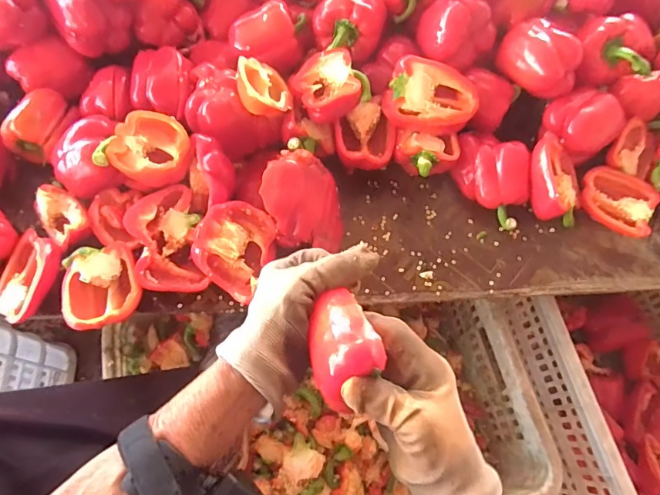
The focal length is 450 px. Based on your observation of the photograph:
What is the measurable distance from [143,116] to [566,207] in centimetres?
50.7

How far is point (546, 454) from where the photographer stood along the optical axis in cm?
54.1

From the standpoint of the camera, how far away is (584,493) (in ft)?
2.016

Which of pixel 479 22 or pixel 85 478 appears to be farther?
pixel 479 22

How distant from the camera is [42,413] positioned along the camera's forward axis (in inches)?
16.84

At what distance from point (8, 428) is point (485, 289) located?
1.638 ft

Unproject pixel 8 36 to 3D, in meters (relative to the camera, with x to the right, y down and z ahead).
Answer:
(-0.397, -0.261, 0.562)

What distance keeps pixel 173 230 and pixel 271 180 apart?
5.07 inches

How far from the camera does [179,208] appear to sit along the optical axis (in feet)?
1.774

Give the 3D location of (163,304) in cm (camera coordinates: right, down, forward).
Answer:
(-19.9, 6.8, 54.3)

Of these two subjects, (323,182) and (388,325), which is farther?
(323,182)

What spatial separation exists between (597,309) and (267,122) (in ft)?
2.183

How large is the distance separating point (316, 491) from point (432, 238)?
35.5 cm

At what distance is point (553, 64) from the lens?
1.786ft

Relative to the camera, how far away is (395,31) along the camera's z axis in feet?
2.065

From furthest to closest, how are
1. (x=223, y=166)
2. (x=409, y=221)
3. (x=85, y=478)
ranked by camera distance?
1. (x=409, y=221)
2. (x=223, y=166)
3. (x=85, y=478)

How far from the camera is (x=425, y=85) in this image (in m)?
0.545

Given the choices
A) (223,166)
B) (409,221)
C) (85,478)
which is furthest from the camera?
(409,221)

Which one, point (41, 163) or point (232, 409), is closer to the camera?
point (232, 409)

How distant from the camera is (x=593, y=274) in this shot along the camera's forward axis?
55.3 centimetres

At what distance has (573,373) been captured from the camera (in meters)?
0.572

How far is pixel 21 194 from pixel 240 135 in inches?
11.92

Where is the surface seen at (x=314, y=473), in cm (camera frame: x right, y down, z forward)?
(-1.9, 28.6, 57.2)
